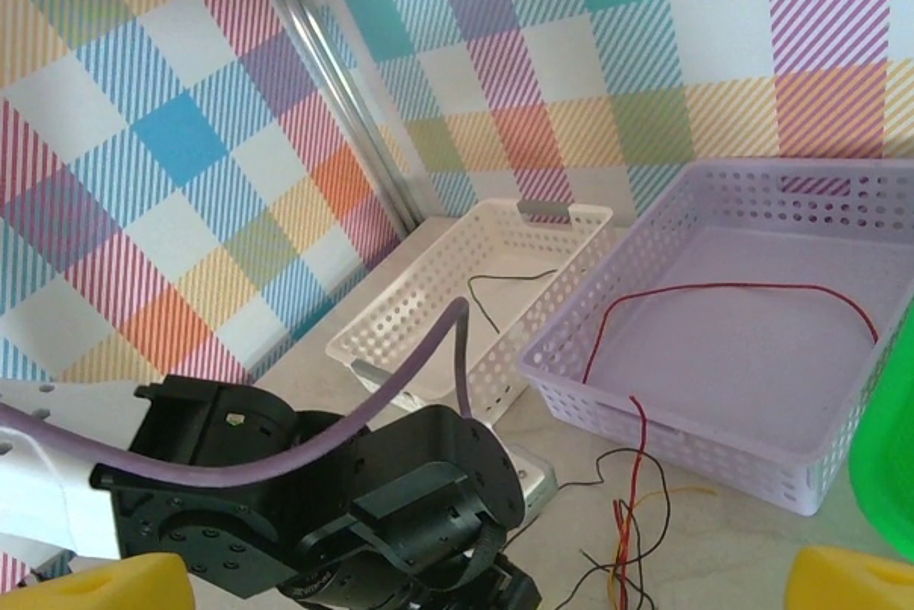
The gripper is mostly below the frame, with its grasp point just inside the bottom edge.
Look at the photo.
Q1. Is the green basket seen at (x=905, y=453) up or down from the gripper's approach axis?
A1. down

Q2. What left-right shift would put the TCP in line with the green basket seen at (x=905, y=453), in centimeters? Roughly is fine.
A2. right 25

